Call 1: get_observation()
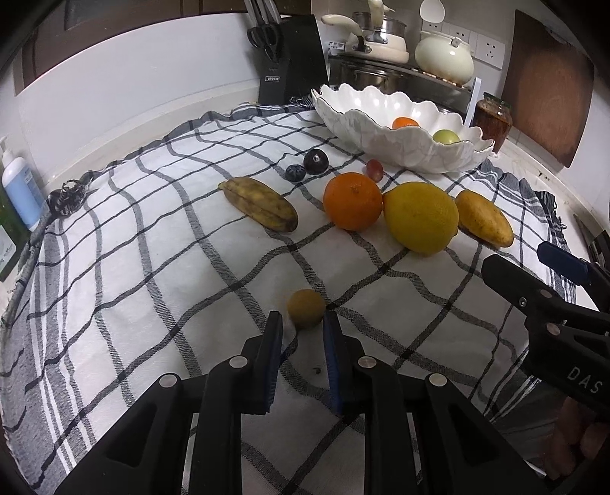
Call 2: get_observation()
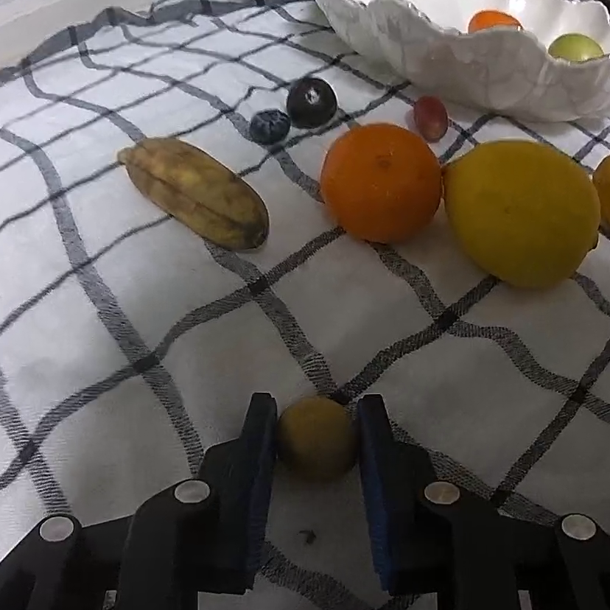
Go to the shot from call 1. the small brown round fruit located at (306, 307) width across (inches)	0.9
